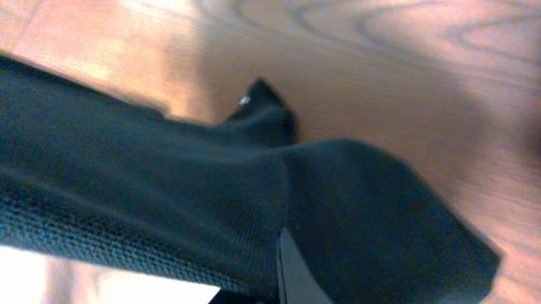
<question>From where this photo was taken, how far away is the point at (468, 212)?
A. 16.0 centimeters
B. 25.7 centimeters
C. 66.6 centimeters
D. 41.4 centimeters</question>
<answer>B</answer>
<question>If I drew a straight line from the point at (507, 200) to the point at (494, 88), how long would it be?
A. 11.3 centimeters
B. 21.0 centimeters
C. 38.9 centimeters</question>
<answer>A</answer>
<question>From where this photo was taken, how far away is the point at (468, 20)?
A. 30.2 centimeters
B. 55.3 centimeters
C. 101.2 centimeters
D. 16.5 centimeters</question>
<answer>A</answer>
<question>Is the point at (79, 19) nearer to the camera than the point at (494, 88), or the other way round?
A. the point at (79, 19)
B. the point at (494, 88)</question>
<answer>B</answer>
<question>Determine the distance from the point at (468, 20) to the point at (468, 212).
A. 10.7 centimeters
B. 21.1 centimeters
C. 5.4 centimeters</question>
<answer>B</answer>
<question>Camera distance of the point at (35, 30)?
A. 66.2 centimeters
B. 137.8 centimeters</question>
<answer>A</answer>
